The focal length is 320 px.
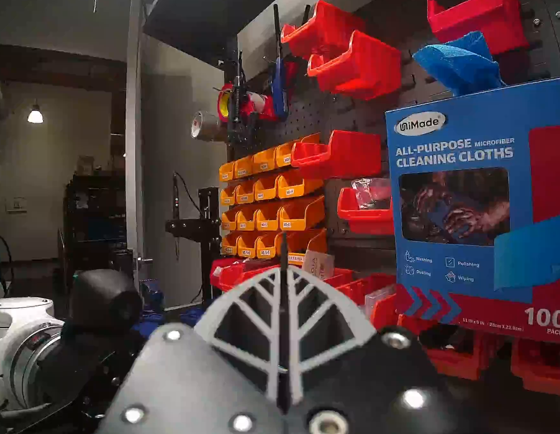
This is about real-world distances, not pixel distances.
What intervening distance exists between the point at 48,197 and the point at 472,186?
5.030 metres

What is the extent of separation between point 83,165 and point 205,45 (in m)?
4.032

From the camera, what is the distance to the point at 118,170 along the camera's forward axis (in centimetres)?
401.6

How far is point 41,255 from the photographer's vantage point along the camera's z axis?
3999 millimetres

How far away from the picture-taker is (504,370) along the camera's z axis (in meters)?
0.466

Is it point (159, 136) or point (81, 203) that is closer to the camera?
point (159, 136)

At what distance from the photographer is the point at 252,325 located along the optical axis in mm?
87

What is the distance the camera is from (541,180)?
24.1 centimetres

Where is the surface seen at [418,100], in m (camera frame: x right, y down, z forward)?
(0.252, -0.208, 0.535)

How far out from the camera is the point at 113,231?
12.951ft

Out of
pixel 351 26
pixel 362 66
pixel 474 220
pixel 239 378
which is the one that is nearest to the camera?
pixel 239 378

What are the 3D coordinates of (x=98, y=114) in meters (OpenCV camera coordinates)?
(-2.723, -1.501, 4.361)

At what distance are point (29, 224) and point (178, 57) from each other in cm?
372.1

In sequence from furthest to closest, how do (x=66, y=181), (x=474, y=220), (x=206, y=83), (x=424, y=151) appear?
(x=66, y=181) → (x=206, y=83) → (x=424, y=151) → (x=474, y=220)

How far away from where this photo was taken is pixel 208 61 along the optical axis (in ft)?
3.538

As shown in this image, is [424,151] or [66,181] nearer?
[424,151]

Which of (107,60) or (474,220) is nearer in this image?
(474,220)

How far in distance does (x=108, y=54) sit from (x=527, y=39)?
2667 millimetres

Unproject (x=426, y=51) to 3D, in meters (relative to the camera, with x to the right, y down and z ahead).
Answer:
(0.149, -0.166, 0.287)

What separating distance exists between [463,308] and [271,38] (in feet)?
3.300

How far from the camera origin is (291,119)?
81.9cm

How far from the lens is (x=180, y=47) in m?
1.013

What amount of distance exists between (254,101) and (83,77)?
14.378 feet
